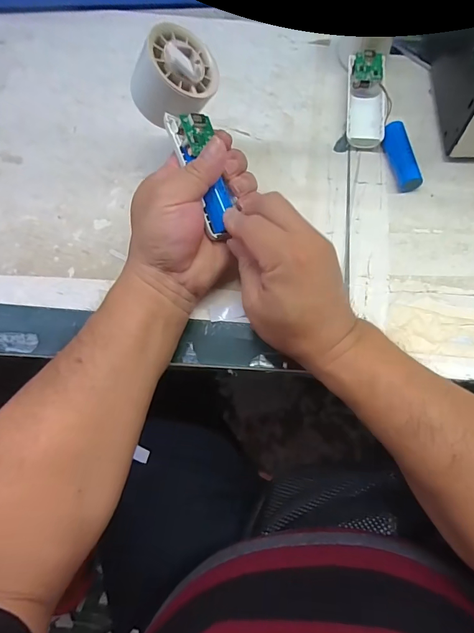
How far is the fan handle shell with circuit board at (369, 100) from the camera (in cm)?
39.5
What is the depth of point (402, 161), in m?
0.37
